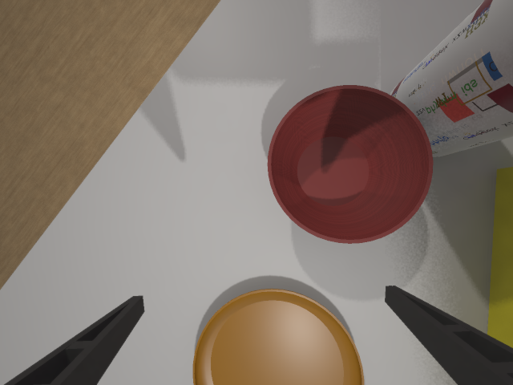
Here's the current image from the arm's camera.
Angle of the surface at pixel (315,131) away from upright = 35 degrees
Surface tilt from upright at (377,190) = 35 degrees
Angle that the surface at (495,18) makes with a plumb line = 0 degrees
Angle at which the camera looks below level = 84 degrees
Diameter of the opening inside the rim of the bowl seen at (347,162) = 10.3 centimetres
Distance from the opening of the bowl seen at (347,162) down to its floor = 3.7 centimetres
